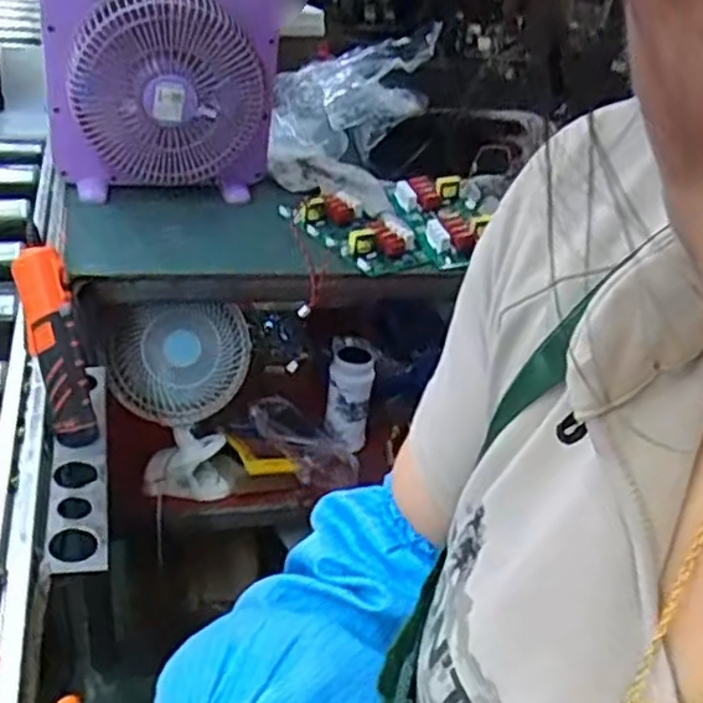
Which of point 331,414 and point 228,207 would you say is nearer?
point 228,207

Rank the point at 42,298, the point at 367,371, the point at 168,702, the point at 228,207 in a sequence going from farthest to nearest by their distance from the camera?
the point at 367,371 → the point at 228,207 → the point at 42,298 → the point at 168,702

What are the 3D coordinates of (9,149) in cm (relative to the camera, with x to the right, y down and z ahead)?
(-59.1, -34.9, 134.9)

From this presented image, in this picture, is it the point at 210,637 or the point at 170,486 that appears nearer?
the point at 210,637

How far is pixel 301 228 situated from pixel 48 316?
1.428 ft

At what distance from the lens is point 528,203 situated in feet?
0.95

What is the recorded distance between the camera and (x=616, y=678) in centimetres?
22.5

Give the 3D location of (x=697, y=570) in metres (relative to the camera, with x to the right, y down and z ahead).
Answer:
(0.092, 0.058, 0.212)

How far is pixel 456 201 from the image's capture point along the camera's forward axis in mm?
1186

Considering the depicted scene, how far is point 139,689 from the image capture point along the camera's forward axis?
1314 mm

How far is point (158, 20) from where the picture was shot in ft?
3.26

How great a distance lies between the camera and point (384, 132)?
4.313 feet

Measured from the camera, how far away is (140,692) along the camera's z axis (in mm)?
1314

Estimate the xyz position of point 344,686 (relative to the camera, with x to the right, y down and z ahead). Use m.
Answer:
(-0.003, 0.131, 0.310)

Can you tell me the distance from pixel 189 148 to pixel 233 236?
0.481 feet

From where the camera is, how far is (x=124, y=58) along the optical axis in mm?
1005

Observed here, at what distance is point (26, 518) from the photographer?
635mm

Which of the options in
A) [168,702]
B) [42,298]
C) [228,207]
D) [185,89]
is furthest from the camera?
[228,207]

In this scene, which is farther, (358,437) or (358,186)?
(358,437)

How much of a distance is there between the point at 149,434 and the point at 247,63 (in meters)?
0.56

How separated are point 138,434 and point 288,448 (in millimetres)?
234

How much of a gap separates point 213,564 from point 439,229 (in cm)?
62.6

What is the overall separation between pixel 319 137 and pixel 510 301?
1164mm
